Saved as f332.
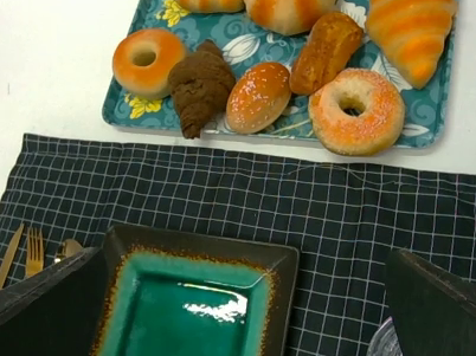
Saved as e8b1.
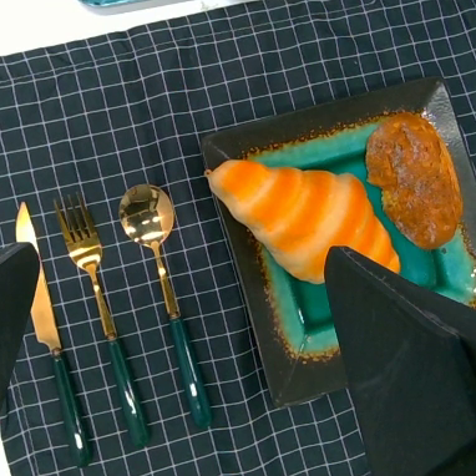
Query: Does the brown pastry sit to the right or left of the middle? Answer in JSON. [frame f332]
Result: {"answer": "right"}
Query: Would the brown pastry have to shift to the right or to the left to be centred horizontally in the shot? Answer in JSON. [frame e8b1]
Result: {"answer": "left"}
